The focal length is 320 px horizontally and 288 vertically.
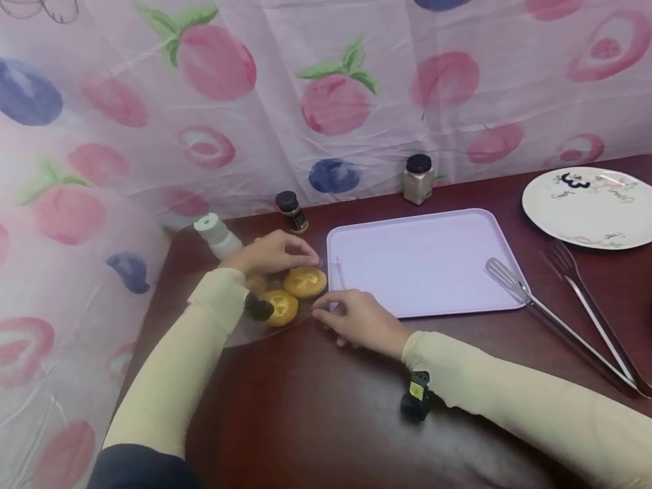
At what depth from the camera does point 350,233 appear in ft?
2.04

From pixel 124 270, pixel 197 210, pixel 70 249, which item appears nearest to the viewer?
pixel 70 249

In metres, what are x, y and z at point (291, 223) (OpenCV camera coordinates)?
(-0.069, -0.047, 0.647)

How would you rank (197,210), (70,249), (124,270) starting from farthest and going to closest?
(197,210) → (124,270) → (70,249)

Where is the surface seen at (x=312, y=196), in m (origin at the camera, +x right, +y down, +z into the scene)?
(-0.028, -0.113, 0.680)

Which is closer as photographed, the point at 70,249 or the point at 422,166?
the point at 70,249

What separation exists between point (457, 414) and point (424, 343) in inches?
5.49

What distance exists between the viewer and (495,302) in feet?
1.63

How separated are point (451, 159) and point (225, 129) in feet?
1.35

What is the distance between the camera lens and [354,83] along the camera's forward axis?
1.552 ft

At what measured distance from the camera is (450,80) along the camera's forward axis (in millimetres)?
471

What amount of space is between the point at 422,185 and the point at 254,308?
391 millimetres

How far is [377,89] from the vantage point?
1.583ft

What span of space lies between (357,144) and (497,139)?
24.0 centimetres

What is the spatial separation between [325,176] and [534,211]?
373 millimetres

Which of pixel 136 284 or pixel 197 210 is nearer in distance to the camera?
pixel 136 284

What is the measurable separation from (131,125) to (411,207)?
1.867 feet

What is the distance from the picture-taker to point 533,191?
23.54 inches

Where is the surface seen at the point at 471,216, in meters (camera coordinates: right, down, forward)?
(0.255, -0.055, 0.578)

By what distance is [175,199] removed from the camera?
677 millimetres

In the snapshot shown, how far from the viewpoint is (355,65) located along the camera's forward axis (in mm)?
449

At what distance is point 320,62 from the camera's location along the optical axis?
44.1 cm
